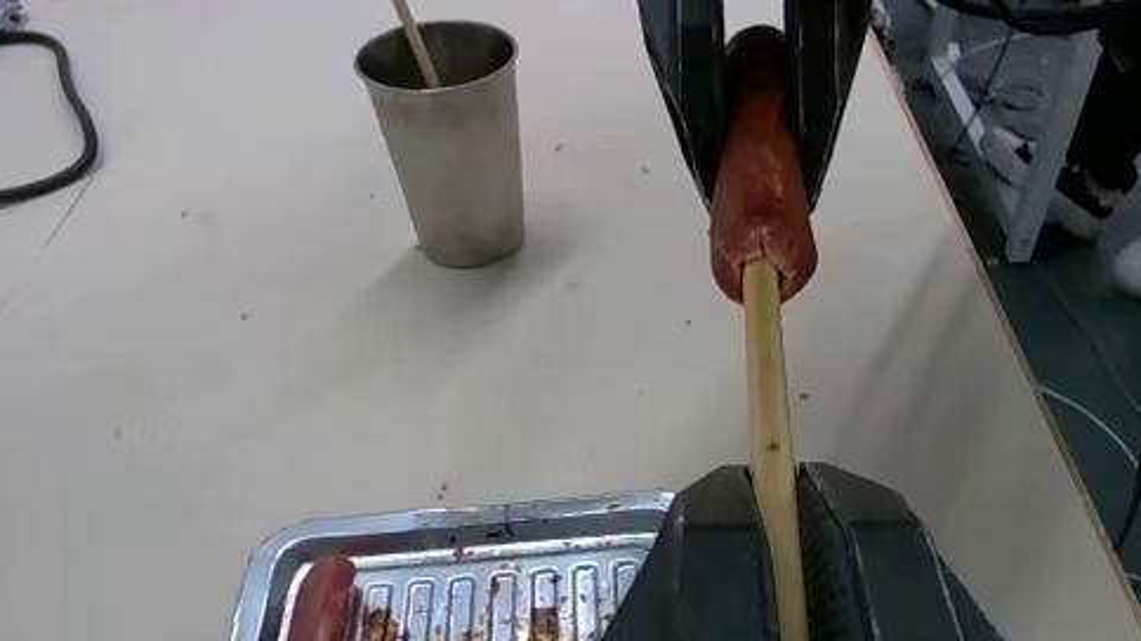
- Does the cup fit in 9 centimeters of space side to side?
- yep
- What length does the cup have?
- approx. 10.4 centimeters
